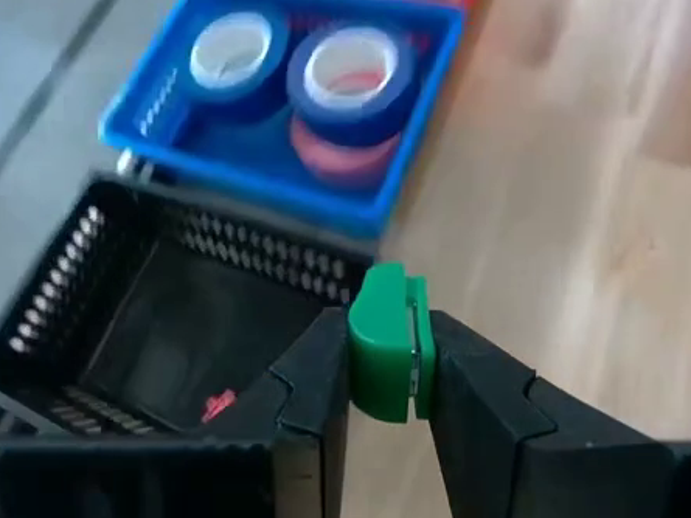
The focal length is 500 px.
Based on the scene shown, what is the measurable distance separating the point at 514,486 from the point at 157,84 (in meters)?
0.262

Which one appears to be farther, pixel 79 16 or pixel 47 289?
pixel 79 16

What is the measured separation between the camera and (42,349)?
236mm

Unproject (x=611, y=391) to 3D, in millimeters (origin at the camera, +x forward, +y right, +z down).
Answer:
(210, 111, 56)

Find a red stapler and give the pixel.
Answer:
(218, 410)

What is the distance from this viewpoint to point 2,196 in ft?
4.711

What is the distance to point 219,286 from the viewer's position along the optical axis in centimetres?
26.2

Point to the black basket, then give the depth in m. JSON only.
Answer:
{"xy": [135, 321], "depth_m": 0.264}

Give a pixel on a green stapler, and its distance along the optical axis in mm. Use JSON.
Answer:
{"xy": [382, 341], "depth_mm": 89}

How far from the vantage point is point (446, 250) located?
24.7 centimetres

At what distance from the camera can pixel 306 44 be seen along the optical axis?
9.69 inches

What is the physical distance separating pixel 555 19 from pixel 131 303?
0.285 meters

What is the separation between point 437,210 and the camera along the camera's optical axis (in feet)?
0.841

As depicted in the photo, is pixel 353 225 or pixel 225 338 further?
pixel 225 338

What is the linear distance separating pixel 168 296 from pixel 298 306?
7.2 centimetres

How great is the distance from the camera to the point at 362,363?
3.56 inches

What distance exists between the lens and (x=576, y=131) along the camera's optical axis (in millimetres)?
257

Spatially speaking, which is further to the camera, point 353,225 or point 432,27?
point 432,27

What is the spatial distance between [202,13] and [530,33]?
18.5cm

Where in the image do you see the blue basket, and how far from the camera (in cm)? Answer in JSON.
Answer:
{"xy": [176, 104], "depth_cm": 27.3}

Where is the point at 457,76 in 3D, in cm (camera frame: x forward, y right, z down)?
(28.4, 6.3, -10.3)
